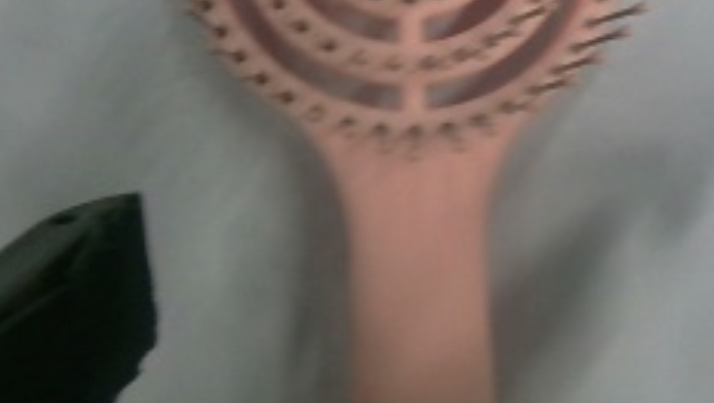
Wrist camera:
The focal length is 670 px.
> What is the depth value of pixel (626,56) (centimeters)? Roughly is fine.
12 cm.
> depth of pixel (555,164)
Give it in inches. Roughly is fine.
5 in.
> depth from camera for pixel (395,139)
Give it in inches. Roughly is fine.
4 in.
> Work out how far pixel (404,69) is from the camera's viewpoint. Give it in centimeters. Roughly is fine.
10 cm.
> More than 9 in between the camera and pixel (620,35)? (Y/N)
N.
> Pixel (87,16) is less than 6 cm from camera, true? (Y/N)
N.
